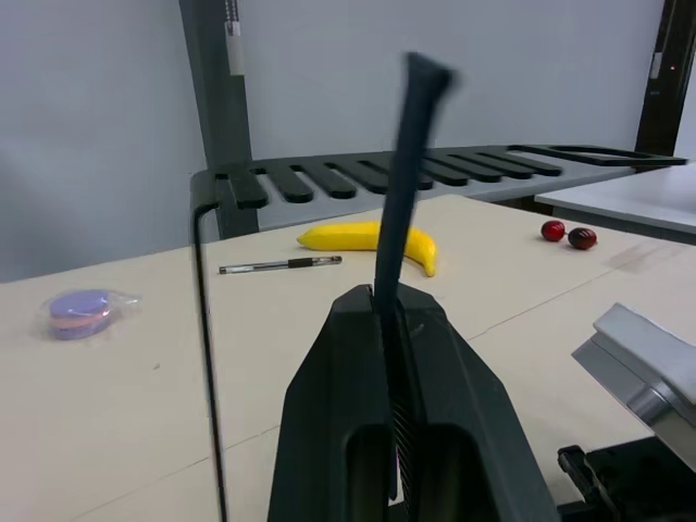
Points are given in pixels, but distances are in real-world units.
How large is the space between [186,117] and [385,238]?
2.552 ft

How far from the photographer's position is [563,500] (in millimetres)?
220

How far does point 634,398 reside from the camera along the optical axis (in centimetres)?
14.5

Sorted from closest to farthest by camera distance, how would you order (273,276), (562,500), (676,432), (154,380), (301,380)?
(301,380), (676,432), (562,500), (154,380), (273,276)

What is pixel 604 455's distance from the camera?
18.6cm

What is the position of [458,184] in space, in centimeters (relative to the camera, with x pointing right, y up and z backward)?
(3.1, 2.1, -12.1)

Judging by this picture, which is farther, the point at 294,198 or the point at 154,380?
the point at 154,380

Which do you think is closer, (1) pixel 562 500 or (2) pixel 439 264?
(1) pixel 562 500

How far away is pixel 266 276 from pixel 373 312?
46.1cm

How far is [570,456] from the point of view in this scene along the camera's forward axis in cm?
20.9

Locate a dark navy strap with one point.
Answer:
(404, 185)

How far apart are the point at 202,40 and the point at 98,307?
1.645ft

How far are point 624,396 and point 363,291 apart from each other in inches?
4.83

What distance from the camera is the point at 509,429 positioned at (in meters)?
0.06

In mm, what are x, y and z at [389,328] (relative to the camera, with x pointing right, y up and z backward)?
(8, -13, -80)

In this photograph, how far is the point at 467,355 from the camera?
0.07 m

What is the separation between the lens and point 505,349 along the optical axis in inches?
14.43

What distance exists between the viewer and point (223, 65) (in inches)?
28.67
